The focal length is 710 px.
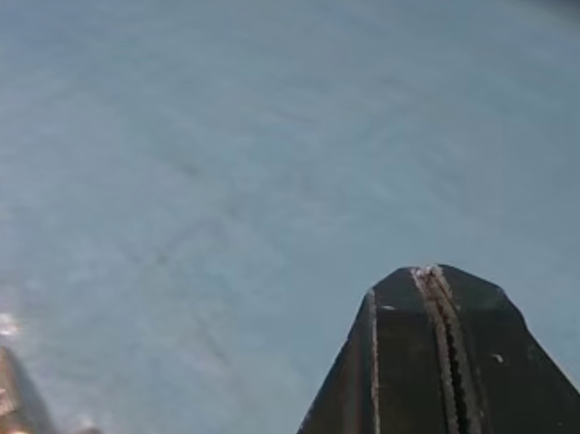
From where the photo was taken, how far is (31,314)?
11.70 inches

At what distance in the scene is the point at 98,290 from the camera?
0.307m

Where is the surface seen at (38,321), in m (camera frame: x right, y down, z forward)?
(-0.100, 0.042, 0.293)

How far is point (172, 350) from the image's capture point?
28.2cm

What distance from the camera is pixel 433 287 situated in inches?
3.42

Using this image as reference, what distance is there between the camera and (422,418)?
66 millimetres

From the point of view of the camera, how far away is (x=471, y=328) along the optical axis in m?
0.077

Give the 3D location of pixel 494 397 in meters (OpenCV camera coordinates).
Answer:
(0.020, 0.018, 0.068)

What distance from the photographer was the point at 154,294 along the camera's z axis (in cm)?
30.5

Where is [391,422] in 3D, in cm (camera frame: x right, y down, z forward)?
(1.0, 1.9, 6.6)

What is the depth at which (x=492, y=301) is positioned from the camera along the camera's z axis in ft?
0.270

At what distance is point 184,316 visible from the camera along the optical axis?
0.971 feet
